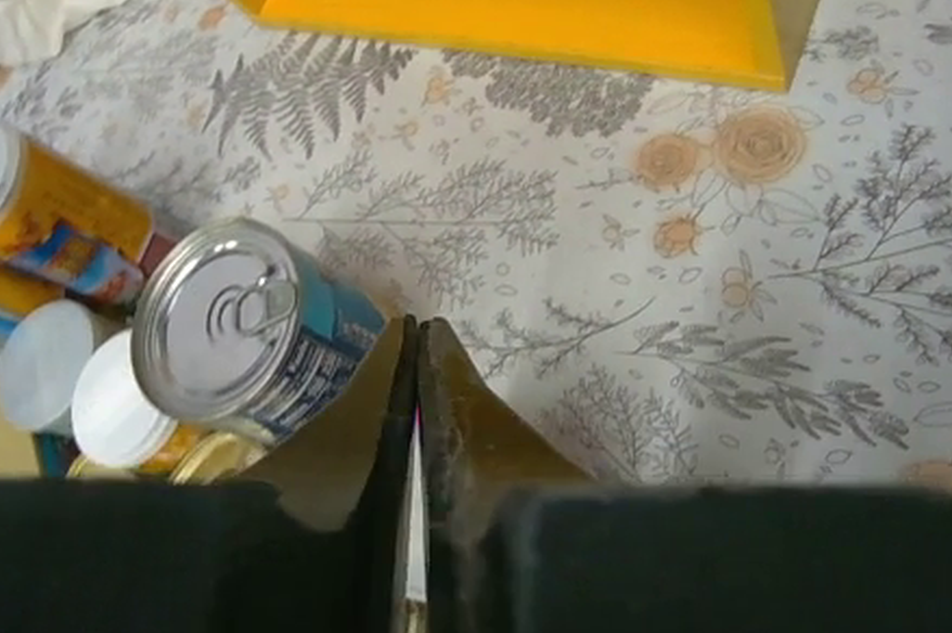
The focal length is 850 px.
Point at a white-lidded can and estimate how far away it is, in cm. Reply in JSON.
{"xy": [53, 345], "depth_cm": 44.0}
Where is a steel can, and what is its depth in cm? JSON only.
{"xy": [250, 341], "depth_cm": 33.2}
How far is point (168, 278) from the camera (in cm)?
36.1
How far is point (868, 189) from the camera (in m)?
0.35
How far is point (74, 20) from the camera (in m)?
0.67
